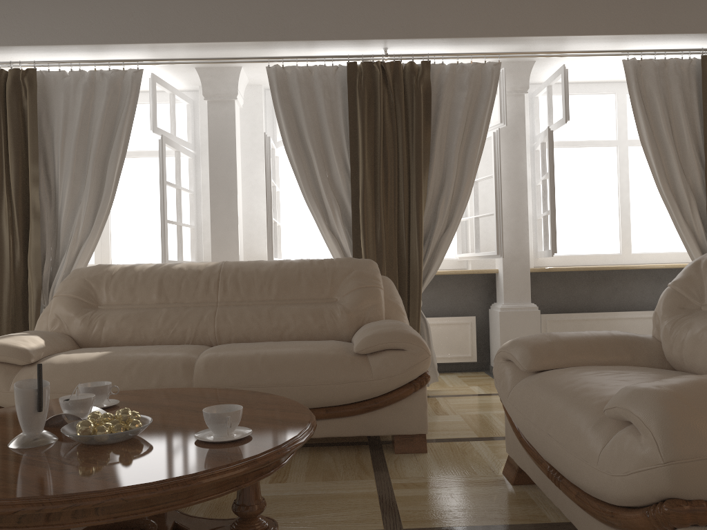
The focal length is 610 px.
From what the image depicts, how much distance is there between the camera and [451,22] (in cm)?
394

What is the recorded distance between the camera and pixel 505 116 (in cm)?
431

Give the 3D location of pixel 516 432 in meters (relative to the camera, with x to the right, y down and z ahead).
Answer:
(0.58, 0.60, 2.19)

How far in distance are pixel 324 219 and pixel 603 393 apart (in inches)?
106

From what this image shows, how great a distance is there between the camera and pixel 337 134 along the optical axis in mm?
4094

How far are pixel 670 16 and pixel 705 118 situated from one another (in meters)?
0.71

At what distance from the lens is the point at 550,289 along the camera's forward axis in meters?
4.85

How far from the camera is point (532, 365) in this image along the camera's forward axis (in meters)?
2.13

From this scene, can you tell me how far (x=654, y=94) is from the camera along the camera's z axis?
163 inches

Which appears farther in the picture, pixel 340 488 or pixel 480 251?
pixel 480 251

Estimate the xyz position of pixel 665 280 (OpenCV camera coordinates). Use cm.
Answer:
(248, 12, 488)

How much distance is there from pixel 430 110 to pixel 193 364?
2317 mm

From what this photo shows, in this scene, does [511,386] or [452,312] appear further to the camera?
[452,312]

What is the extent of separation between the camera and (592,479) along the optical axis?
1473 mm

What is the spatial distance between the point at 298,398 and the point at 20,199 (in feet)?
8.32

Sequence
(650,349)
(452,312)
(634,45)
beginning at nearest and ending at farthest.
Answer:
1. (650,349)
2. (634,45)
3. (452,312)

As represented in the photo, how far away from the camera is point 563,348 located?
2.17 m

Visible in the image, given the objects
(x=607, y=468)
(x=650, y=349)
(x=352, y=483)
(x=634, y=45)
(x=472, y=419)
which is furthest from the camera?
(x=634, y=45)

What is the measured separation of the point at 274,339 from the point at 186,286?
1.87 feet

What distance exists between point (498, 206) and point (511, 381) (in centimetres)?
228

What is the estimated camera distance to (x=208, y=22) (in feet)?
12.8

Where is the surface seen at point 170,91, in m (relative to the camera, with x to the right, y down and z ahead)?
(-1.34, -1.27, 4.49)

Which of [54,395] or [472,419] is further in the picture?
[472,419]
